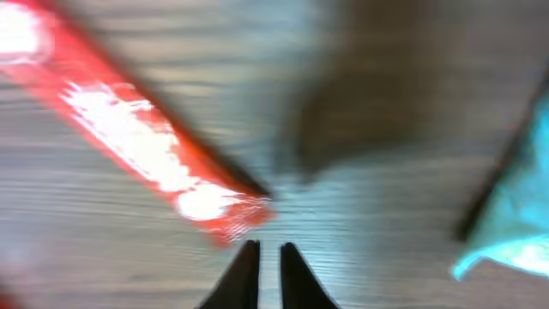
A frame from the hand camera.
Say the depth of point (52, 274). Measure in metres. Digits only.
0.179
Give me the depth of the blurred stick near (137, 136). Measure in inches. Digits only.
4.1
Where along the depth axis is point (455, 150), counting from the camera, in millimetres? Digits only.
87
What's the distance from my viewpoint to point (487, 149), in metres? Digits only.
0.086
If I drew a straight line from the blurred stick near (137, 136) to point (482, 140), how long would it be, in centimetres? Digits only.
11.7
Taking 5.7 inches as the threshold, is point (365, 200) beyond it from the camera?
No
